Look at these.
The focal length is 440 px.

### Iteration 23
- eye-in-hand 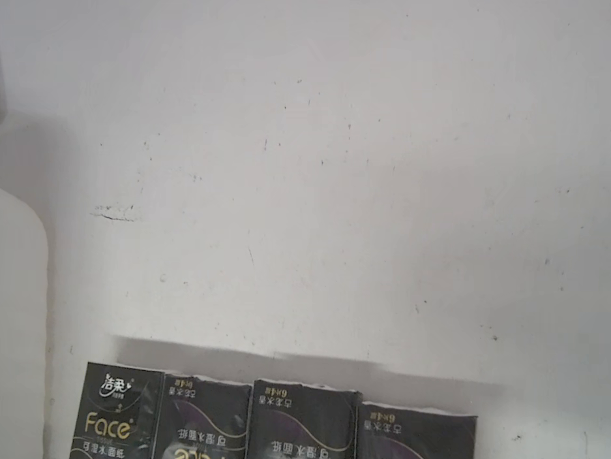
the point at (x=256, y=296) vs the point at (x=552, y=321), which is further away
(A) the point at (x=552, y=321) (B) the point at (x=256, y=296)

(B) the point at (x=256, y=296)

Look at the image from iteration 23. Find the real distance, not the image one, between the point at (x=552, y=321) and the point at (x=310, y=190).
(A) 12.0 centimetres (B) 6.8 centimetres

(A) 12.0 centimetres


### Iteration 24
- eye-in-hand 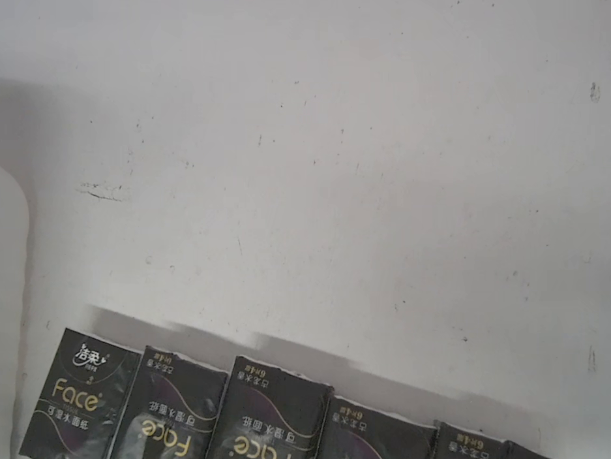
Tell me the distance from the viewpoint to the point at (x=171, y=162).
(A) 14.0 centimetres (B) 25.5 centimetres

(B) 25.5 centimetres


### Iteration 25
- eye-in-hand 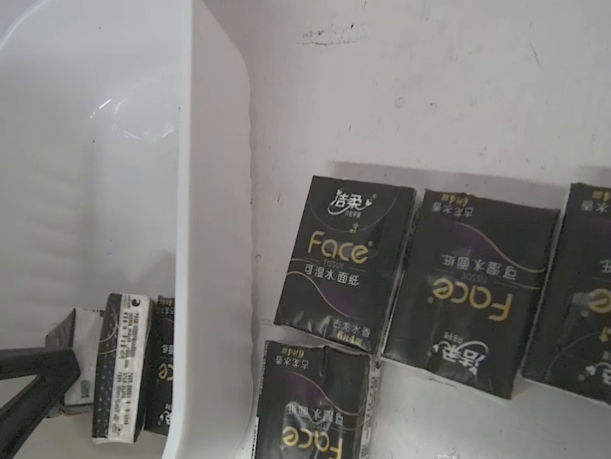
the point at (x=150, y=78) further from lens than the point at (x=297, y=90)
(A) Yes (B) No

(A) Yes

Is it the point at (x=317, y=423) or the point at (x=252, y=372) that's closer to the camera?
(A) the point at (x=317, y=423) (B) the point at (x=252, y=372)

(A) the point at (x=317, y=423)


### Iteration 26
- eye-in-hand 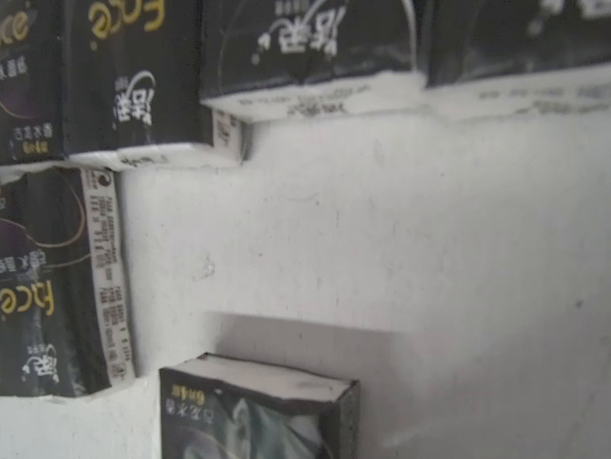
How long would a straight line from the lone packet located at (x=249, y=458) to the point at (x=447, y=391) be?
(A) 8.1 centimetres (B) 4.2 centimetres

(B) 4.2 centimetres

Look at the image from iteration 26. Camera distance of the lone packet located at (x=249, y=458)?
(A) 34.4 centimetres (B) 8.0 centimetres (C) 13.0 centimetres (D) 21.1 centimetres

(B) 8.0 centimetres

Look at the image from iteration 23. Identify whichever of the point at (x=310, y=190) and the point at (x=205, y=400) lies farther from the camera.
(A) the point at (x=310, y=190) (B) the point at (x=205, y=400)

(A) the point at (x=310, y=190)

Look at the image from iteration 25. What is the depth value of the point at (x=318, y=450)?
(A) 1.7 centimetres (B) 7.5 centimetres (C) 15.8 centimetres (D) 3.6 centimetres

(C) 15.8 centimetres

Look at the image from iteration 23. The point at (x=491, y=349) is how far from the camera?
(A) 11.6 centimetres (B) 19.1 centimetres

(B) 19.1 centimetres

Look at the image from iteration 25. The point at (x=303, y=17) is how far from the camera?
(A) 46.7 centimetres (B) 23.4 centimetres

(B) 23.4 centimetres

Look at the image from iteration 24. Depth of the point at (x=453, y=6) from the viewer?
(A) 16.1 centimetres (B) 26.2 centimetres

(B) 26.2 centimetres

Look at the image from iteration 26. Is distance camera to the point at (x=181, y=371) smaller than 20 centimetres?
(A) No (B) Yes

(B) Yes

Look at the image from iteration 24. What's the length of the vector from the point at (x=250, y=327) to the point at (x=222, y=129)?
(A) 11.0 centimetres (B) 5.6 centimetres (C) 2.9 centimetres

(A) 11.0 centimetres

